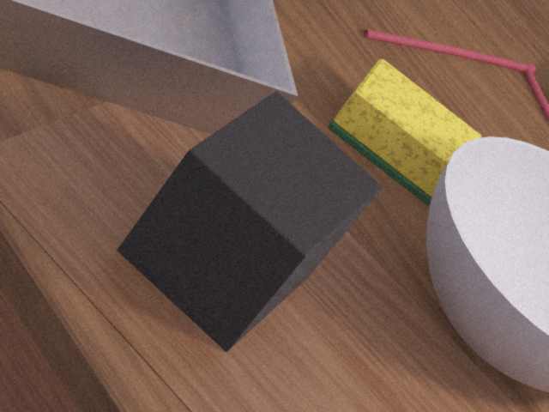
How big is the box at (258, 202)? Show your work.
Physical size ≈ 13.1 cm
Edges: (170, 300), (322, 132)
Size in the image = √((322 − 170)² + (300 − 132)²) = 227 px
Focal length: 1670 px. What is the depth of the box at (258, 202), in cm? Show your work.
Distance from the camera = focal length × physical size ÷ size in the image = 1670 × 13.1 ÷ 227 = 96.4 cm
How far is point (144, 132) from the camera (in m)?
1.014
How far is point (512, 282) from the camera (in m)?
1.110
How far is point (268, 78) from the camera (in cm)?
107.2
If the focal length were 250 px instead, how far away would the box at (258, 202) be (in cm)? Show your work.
Distance from the camera = focal length × physical size ÷ size in the image = 250 × 13.1 ÷ 227 = 14.4 cm
